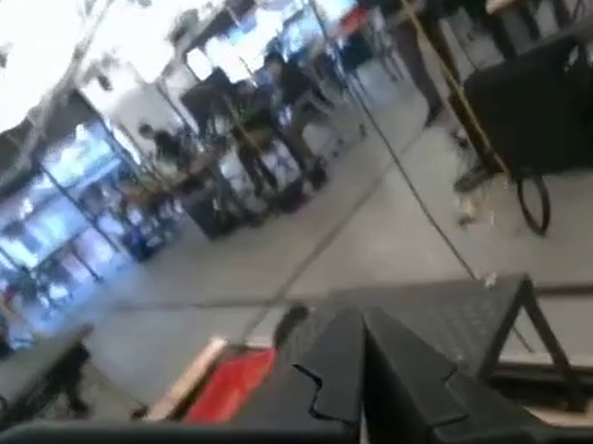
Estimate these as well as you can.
Relative to the camera, the point at (308, 246) sits at a depth of 366 centimetres.
Looking through the camera, the point at (66, 345) is about 106 centimetres away.
The vector from the point at (201, 254) to the point at (308, 246) has a length of 201 centimetres.
The point at (215, 324) has a depth from the camera of 346 centimetres.
The point at (316, 318) lies at roughly 46 centimetres from the camera.
The 3D distance between the point at (317, 35) and the point at (215, 324) comes to 299 centimetres.
The point at (201, 254) lies at roughly 532 centimetres from the camera.
